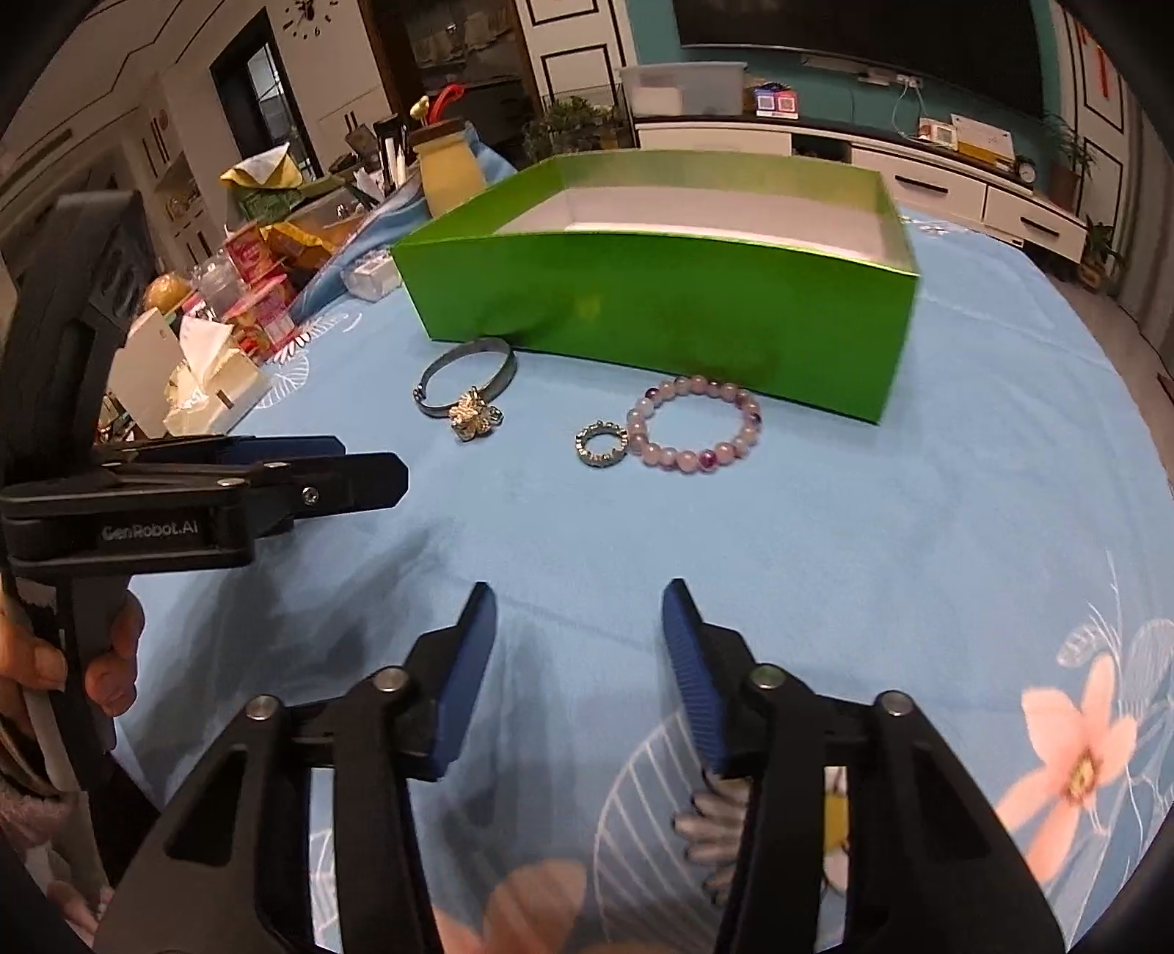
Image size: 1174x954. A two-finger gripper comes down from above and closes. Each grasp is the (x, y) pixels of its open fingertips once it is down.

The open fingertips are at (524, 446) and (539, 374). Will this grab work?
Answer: No

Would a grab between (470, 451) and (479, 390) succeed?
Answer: Yes

